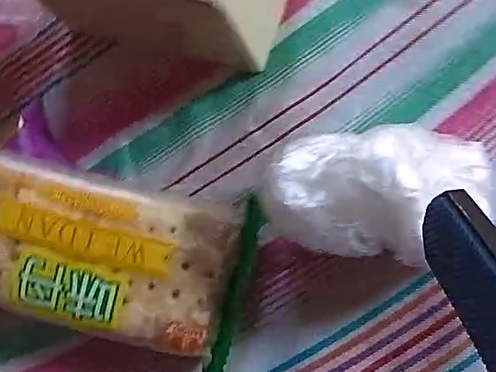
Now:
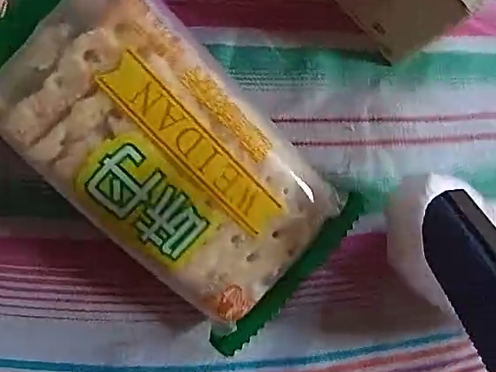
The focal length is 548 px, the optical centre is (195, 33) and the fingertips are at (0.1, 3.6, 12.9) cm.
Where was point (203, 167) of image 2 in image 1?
[89, 247]
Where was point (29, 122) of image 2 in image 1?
out of view
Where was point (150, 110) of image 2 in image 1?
[32, 227]
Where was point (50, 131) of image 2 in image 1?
out of view
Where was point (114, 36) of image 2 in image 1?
out of view
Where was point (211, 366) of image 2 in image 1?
out of view
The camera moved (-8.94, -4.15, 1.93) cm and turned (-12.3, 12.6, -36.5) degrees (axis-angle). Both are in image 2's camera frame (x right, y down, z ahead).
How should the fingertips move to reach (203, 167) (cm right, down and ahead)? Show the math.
Same point in image 1: (89, 247)
Lens distortion: large, but it mostly cancels out here
With the camera's turn undone = (89, 247) rotated by (12.3, -12.6, 36.5) degrees = (-107, -6)
Parallax in x = -107 - 203 = -310 px
Pixels from centre = -107 - 195 = -302 px
Depth = (focal length * move right - pixels from centre * move ahead) / parallax = (548 * (-8.94) - (-302) * 1.93) / (-310) = (-4899.12 - (-582.86)) / (-310) = -4316.26 / (-310) = 13.9 cm
Right of the camera = (x - centre x) * depth / focal length = (203 - 195) * 13.9 / 548 = 0.2 cm
Down from the camera = (y - centre y) * depth / focal length = (167 - 33) * 13.9 / 548 = 3.4 cm
Offset = (right, down, depth) - fingertips = (0.2, 3.4, 13.9) - (0.1, 3.6, 12.9) = (0.1, -0.2, 1.0) cm
Between the fingers? maybe
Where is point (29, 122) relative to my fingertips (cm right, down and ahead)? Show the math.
Same point in image 1: out of view, so can't triangulate
Depth ≈ 12.0 cm
Right of the camera ≈ -3.8 cm
Down from the camera ≈ 2.1 cm
Offset = (right, down, depth) - fingertips = (-3.8, 2.1, 12.0) - (0.1, 3.6, 12.9) = (-3.9, -1.5, -0.9) cm
Between the fingers? maybe
